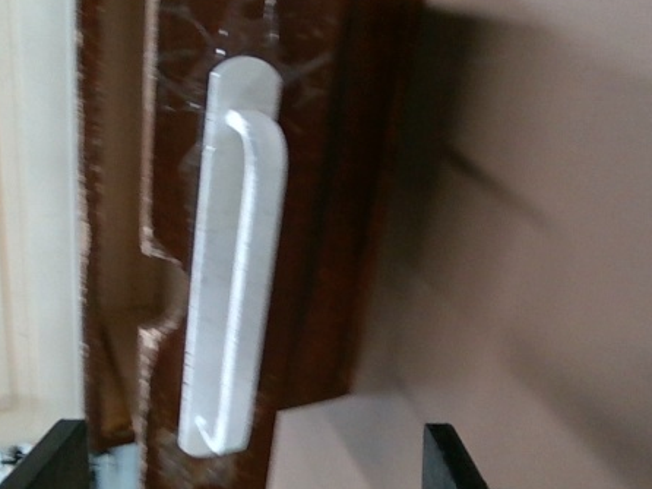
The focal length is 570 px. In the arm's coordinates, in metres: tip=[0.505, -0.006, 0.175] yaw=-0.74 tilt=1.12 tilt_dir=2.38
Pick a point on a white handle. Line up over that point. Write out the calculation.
White handle: at (244, 161)
Going straight down, the gripper lands at: (644, 312)
Error right in the picture ≈ -0.089 m
Error up in the picture ≈ 0.065 m
Picture right, in the arm's axes = (cos(yaw), sin(yaw)) = (cos(-0.74), sin(-0.74)) = (0.738, -0.674)
Picture up, in the arm's axes = (-sin(yaw), cos(yaw)) = (0.674, 0.738)
Move = error right × picture right + error up × picture up = -0.089 × (0.738, -0.674) + 0.065 × (0.674, 0.738) = (-0.022, 0.108) m
Target = tip + move = (0.505, -0.006) + (-0.022, 0.108) = (0.483, 0.102) m
Length of the move = √((-0.022)² + 0.108²) = 0.110 m
Lined up before moving (within 0.02 m)? 0.110 ≥ 0.02, so no
